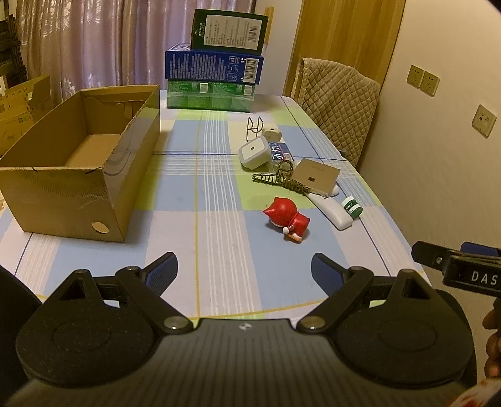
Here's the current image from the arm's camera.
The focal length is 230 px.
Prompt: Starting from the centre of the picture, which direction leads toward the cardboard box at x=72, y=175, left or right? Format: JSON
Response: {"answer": "left"}

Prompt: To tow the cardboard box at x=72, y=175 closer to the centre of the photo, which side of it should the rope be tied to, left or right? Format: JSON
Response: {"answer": "right"}

